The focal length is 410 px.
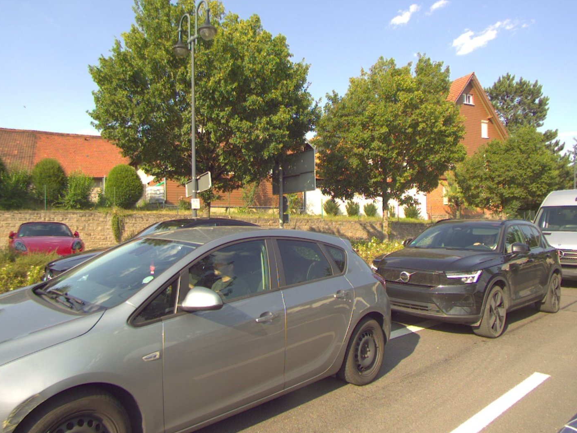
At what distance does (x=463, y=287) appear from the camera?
5592 millimetres

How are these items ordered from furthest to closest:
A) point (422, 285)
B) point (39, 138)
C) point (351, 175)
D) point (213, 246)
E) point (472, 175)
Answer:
point (39, 138) → point (472, 175) → point (351, 175) → point (422, 285) → point (213, 246)

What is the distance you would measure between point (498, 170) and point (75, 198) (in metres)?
23.3

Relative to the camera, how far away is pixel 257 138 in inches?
468

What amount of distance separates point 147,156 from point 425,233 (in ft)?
35.4

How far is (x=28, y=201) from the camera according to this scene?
1988 centimetres

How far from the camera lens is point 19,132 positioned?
3822 centimetres

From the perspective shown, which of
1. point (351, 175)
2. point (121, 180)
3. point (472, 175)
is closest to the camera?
point (351, 175)

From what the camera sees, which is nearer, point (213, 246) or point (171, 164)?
point (213, 246)

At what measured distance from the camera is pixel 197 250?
280cm

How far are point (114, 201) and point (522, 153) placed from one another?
22522 millimetres

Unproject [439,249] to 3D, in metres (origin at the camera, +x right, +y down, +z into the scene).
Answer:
(2.26, 0.48, 6.42)

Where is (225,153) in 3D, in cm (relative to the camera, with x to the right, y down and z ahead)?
(-219, -210, 1411)

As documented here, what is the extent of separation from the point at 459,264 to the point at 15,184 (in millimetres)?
21145

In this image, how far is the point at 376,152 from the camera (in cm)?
1731

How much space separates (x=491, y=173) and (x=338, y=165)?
11.7m

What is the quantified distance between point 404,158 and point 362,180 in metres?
2.28

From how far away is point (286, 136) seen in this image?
40.3 ft

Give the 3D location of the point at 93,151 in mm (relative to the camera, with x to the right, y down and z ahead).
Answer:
(-19371, -6217, 39120)

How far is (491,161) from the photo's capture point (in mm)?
24794

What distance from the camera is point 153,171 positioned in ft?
42.9

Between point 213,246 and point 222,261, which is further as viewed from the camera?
point 222,261

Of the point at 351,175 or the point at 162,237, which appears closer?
the point at 162,237
